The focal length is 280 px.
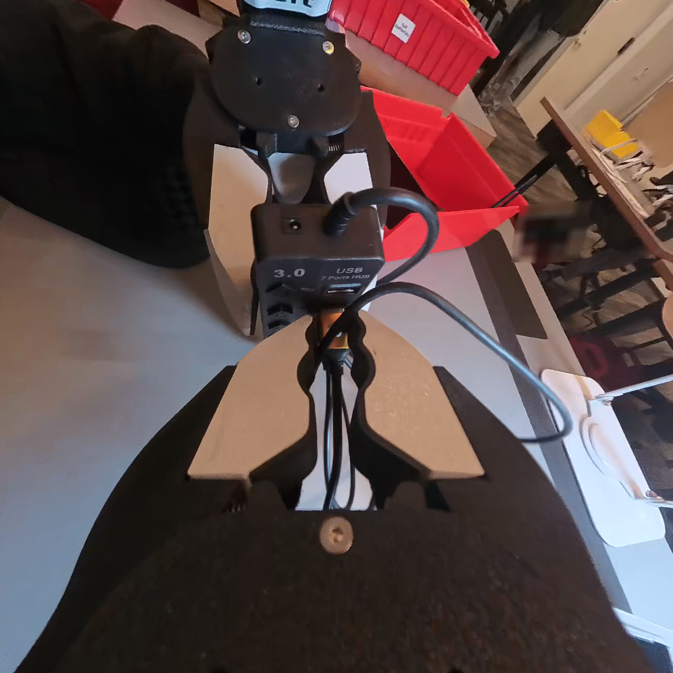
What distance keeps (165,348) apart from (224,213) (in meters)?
0.144

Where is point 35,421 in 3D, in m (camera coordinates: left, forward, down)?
(0.192, 0.180, 0.054)

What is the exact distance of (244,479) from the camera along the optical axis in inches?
2.46

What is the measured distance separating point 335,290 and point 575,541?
0.320ft

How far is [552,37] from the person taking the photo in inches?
97.57

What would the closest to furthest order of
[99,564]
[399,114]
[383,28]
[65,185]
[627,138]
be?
[99,564] < [65,185] < [399,114] < [383,28] < [627,138]

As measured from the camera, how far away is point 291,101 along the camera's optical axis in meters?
0.139

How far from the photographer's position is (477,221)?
39.4 centimetres

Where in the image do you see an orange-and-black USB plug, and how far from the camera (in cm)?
(333, 337), 12.4 cm

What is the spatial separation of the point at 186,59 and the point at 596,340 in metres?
2.081

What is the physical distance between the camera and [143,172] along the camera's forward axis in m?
0.271

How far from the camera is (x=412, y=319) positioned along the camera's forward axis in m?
0.370

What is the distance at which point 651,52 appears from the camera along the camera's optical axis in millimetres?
3221

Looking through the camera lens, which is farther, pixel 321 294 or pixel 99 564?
pixel 321 294

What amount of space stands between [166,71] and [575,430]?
598 millimetres

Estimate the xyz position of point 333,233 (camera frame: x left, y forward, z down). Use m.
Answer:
(0.001, 0.097, -0.035)

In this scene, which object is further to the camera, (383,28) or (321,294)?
(383,28)

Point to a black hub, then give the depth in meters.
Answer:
(317,269), 0.101 meters

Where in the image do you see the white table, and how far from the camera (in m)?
(91, 327), 0.215 m

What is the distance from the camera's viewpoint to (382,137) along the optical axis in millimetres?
153
